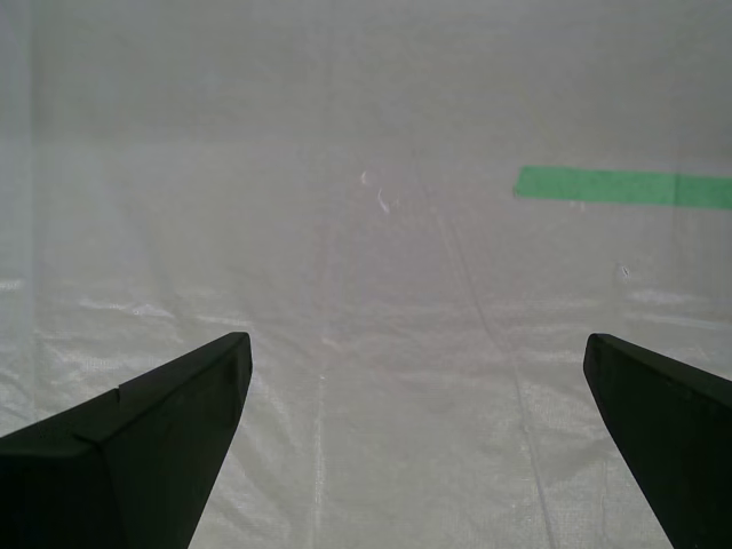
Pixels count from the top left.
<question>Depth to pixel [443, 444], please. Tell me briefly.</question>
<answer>I'd say 26.9 cm.</answer>
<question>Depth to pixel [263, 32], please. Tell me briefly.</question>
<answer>I'd say 25.9 cm.</answer>
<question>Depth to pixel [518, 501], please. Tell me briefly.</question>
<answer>I'd say 27.1 cm.</answer>
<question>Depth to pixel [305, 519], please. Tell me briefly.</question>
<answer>I'd say 27.1 cm.</answer>
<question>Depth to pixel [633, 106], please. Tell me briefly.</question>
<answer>I'd say 25.9 cm.</answer>
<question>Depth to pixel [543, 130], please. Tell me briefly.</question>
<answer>I'd say 26.0 cm.</answer>
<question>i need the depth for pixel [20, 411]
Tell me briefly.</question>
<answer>26.9 cm, roughly.</answer>
